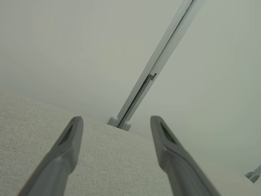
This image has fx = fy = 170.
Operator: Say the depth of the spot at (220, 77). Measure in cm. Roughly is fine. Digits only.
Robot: 80
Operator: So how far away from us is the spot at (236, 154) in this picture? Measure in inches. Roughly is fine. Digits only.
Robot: 42
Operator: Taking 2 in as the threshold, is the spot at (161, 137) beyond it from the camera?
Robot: yep
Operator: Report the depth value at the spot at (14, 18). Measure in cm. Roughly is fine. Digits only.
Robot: 57
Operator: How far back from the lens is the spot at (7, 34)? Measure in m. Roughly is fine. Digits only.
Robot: 0.59
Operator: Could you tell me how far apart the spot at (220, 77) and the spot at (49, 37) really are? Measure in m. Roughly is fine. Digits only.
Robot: 0.74
